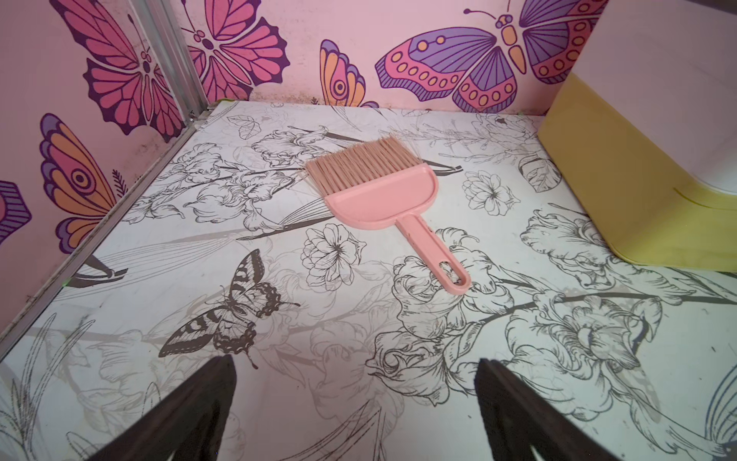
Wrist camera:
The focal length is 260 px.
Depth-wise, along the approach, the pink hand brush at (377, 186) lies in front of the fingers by 193 millimetres.
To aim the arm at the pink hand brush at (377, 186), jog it 21 millimetres to the right and 2 millimetres up.
